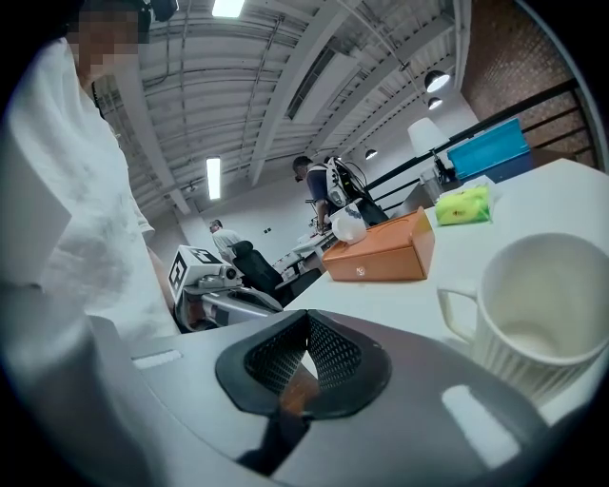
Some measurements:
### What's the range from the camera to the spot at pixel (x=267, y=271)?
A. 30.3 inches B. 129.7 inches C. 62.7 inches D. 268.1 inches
C. 62.7 inches

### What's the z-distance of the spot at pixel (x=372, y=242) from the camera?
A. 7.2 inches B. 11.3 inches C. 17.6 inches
B. 11.3 inches

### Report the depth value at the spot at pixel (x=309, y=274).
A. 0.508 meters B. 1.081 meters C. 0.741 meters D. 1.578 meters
D. 1.578 meters

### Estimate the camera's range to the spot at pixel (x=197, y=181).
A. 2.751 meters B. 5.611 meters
A. 2.751 meters

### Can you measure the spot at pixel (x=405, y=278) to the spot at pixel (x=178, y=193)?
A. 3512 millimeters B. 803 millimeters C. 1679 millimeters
A. 3512 millimeters

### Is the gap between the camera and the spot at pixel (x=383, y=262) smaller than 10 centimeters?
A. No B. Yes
A. No

